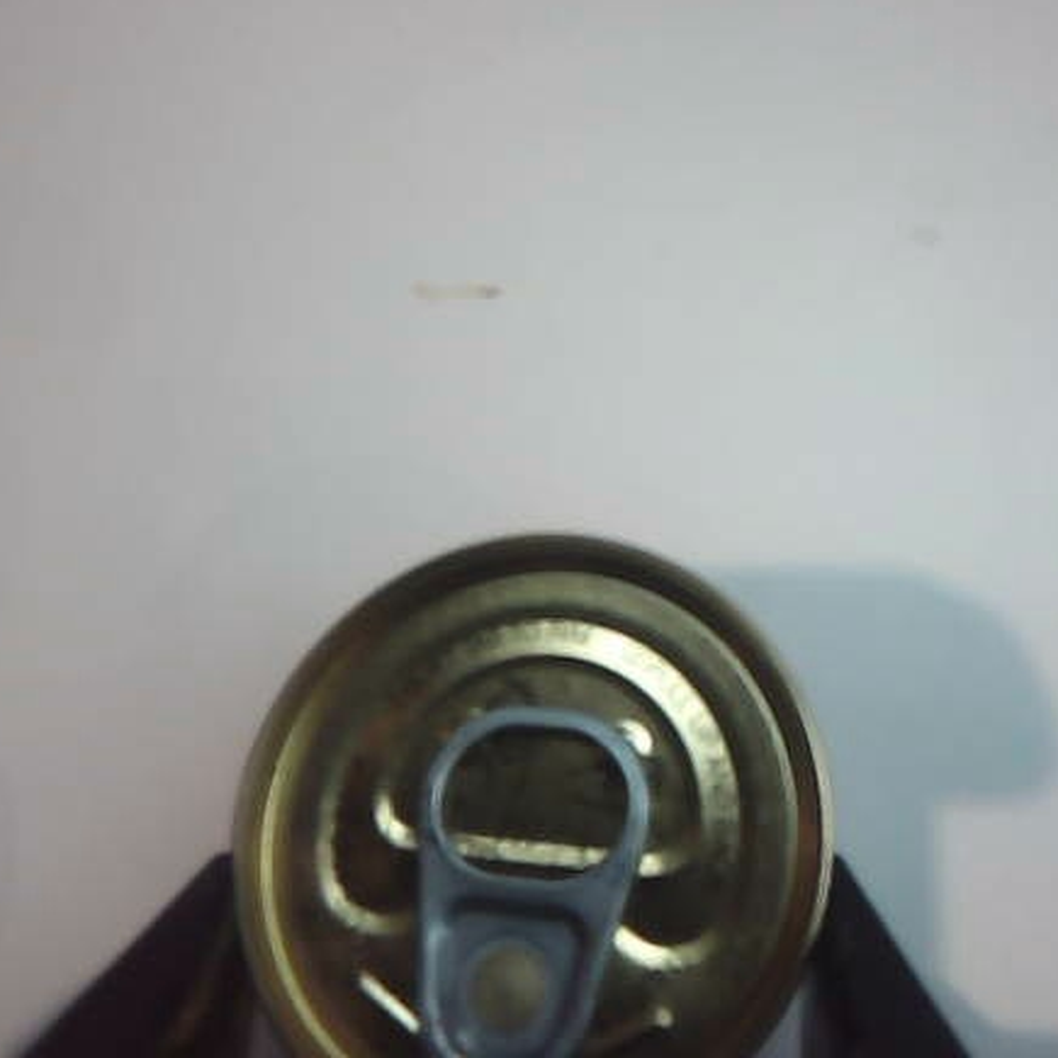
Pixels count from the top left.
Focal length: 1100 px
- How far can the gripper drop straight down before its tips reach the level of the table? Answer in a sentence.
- The drop is 0.035 metres.
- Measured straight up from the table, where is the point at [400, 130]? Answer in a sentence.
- It's 0.000 metres up.
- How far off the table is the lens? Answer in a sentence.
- It's 0.136 metres up.
